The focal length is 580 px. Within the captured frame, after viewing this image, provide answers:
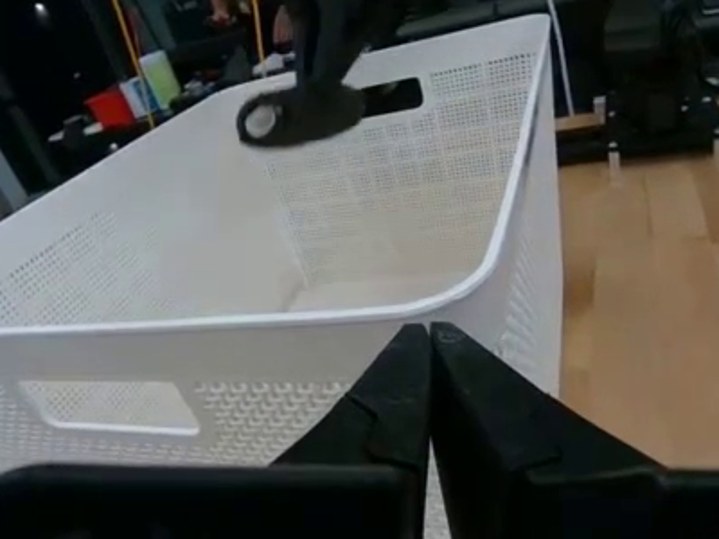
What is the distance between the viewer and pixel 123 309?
15.43 inches

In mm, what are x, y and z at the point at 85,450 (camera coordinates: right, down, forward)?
(-108, 71, 230)

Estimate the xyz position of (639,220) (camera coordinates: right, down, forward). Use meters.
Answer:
(0.272, -0.048, 0.560)

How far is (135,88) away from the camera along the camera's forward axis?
231.2 cm

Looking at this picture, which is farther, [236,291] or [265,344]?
[236,291]

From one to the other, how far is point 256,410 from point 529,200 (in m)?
0.132

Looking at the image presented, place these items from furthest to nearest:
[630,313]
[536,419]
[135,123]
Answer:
[135,123] > [630,313] > [536,419]

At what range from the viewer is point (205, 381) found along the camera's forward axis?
0.602 ft

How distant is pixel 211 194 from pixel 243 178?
0.049 metres

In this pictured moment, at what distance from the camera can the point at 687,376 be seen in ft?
1.254

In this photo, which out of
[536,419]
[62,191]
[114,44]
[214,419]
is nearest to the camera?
[536,419]

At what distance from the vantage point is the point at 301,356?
16.5cm

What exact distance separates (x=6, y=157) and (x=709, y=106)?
13.854ft

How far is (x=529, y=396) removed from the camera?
75 mm

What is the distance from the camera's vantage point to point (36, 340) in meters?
0.191

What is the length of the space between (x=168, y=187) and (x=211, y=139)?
0.232 feet

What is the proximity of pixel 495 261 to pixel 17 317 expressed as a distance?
11.31 inches

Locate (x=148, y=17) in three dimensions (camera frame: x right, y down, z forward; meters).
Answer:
(-1.257, -1.502, 3.412)

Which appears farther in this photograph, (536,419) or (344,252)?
(344,252)

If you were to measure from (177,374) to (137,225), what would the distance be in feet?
0.838

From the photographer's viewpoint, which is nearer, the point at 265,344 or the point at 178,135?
the point at 265,344

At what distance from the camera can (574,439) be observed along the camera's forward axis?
0.064 meters

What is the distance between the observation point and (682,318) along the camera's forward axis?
42.8 cm
